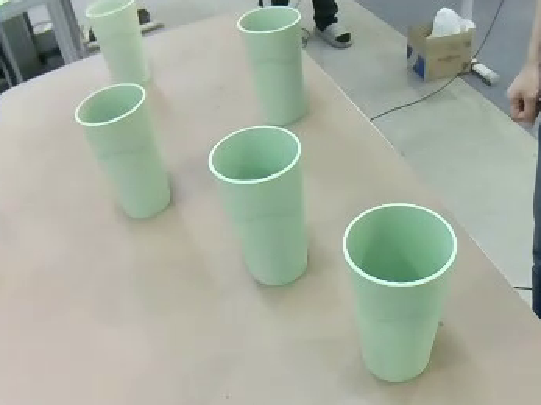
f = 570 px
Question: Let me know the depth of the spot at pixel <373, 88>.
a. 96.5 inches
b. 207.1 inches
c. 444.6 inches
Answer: a.

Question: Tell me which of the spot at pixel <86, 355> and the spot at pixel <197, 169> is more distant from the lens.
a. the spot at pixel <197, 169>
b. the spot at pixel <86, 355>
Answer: a.

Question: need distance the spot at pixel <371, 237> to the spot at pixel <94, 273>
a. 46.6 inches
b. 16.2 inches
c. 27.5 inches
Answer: b.

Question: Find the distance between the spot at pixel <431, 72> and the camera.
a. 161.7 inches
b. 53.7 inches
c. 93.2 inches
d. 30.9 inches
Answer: c.

